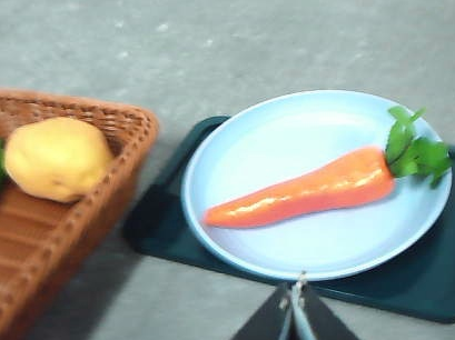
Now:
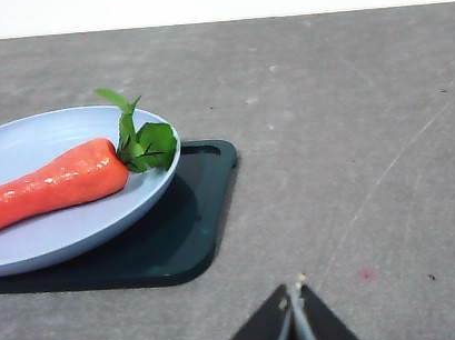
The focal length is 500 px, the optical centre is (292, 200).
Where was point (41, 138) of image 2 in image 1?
[299, 118]
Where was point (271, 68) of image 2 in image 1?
out of view
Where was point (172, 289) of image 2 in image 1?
[440, 327]
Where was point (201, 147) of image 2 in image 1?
out of view
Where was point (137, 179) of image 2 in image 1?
[396, 185]
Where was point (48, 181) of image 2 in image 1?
[326, 188]
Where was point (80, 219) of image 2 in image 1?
[345, 224]
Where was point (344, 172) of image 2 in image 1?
out of view
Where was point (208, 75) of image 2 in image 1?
[449, 46]
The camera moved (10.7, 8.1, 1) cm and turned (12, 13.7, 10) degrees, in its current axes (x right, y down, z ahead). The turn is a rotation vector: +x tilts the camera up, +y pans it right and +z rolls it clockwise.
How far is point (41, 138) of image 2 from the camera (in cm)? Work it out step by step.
In image 1: (299, 118)
Lens distortion: small
With the camera's turn undone = (299, 118) rotated by (-12, -13.7, -10) degrees = (173, 233)
Parallax in x = 173 − 41 = 132 px
Pixels from centre = 173 − 292 = -119 px
Depth = (focal length × move right − pixels from centre × move ahead) / parallax = (500 × 10.7 − (-119) × 1) / 132 = (5350 − (-119)) / 132 = 5469 / 132 = 41.4 cm
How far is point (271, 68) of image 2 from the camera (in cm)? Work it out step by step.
In image 1: out of view, so can't triangulate
Depth ≈ 56.4 cm
